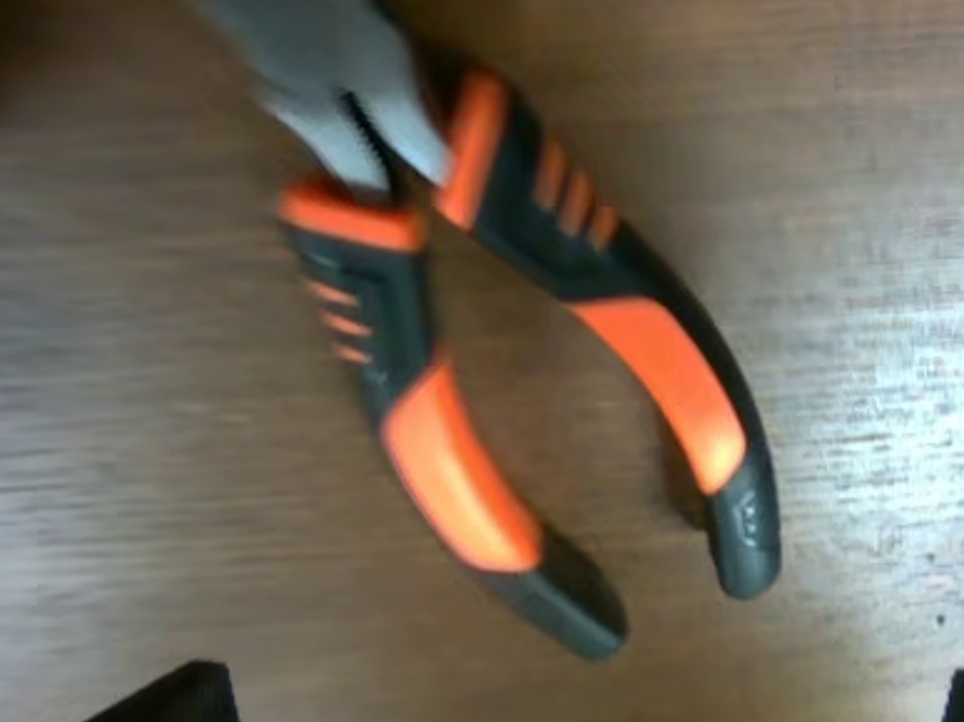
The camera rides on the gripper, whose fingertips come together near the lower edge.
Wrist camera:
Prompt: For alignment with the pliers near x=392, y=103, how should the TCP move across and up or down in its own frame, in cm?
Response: 2.4 cm to the left, then 6.5 cm up

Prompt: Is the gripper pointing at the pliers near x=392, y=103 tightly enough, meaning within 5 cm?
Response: no

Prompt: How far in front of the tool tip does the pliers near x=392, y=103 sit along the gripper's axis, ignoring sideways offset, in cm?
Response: 3.4 cm

